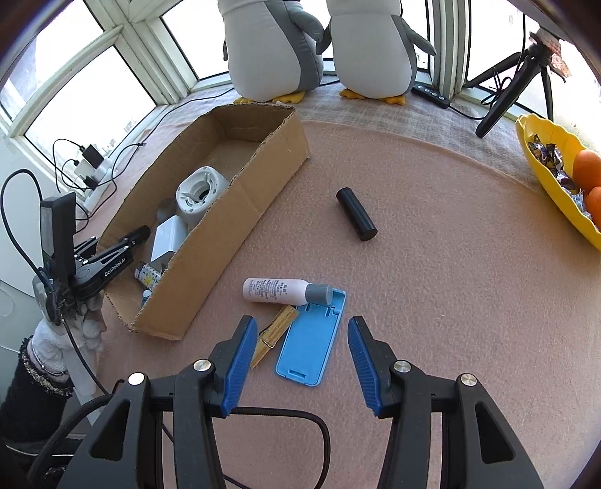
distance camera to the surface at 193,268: 176 millimetres
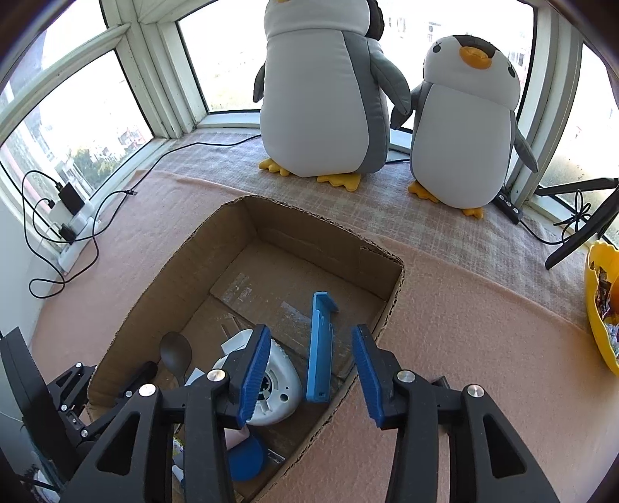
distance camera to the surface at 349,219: 262 millimetres
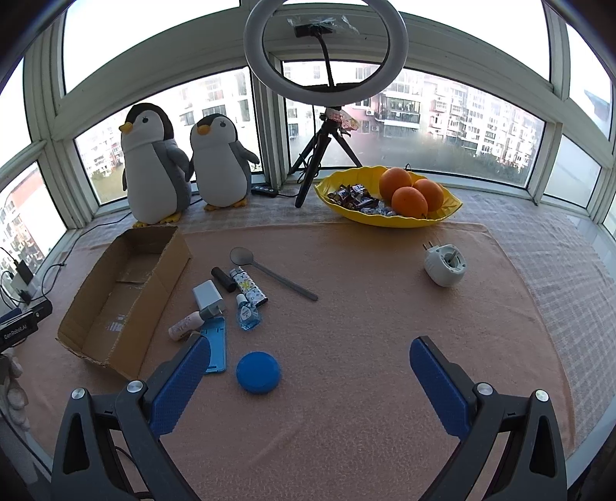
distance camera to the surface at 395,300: 316 millimetres
